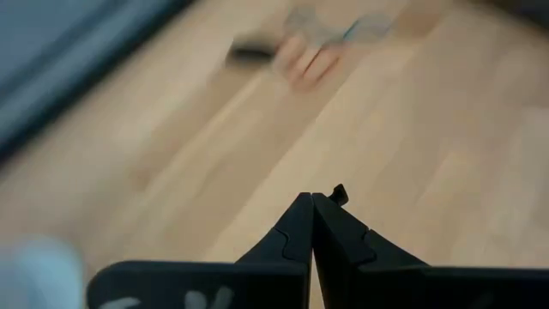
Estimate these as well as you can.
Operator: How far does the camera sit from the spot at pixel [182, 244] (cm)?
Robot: 27.6 cm
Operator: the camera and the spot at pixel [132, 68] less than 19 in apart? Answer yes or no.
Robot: Yes
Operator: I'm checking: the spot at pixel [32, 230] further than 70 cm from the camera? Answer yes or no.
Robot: No
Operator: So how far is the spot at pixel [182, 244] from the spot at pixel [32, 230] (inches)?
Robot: 6.3 in
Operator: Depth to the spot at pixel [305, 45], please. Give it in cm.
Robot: 36.4 cm
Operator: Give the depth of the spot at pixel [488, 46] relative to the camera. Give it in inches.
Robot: 14.1 in
